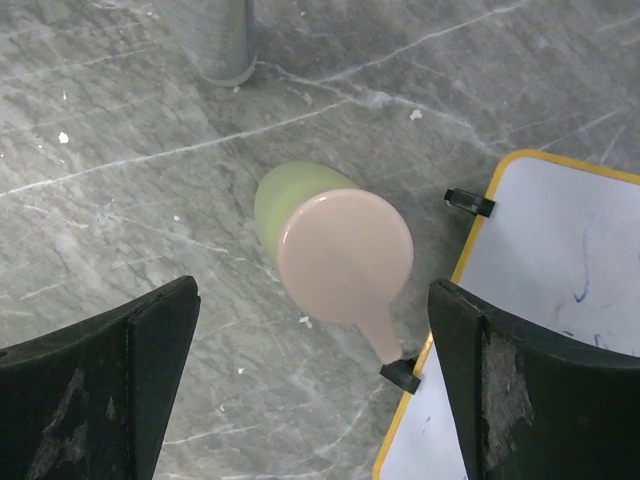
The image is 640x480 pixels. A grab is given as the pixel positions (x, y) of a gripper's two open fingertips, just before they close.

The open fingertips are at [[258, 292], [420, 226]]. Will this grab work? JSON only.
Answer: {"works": true}

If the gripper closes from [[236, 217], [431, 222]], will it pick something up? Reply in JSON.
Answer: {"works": true}

